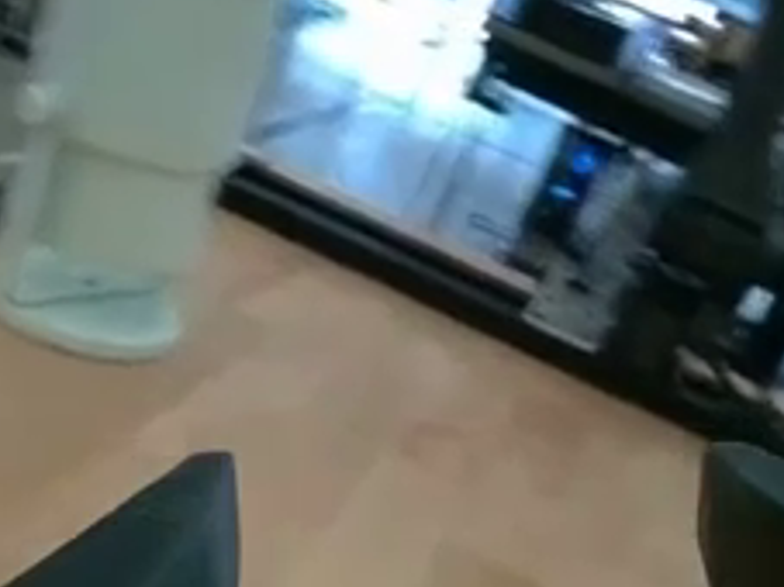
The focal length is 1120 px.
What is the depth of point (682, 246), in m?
0.745
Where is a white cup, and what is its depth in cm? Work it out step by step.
Pixel: (129, 143)
Edges: (19, 105), (237, 156)
Size in pixels = √((237 - 19)² + (156 - 105)²) = 224 px
Physical size ≈ 10.2 cm
Distance = focal length × physical size / size in pixels = 1120 × 10.2 / 224 = 51.0 cm
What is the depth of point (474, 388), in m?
0.692
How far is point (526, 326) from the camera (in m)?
0.784
